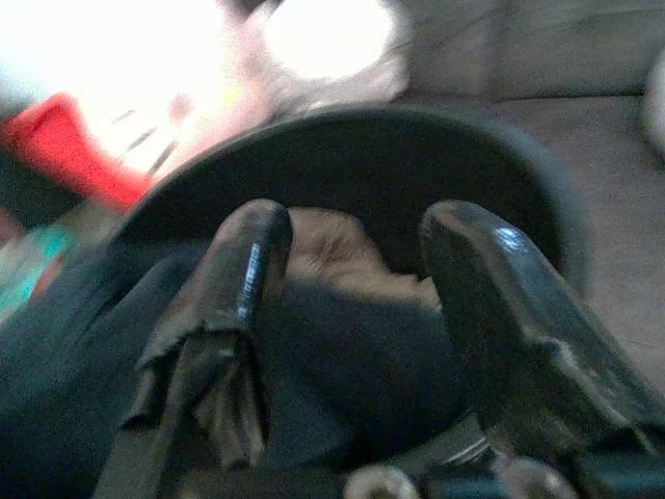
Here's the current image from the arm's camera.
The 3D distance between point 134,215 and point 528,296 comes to 321 mm.
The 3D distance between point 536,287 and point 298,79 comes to 886 mm.
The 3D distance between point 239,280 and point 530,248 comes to 48 mm.
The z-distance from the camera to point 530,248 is 71 mm.
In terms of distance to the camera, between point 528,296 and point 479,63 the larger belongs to point 479,63.
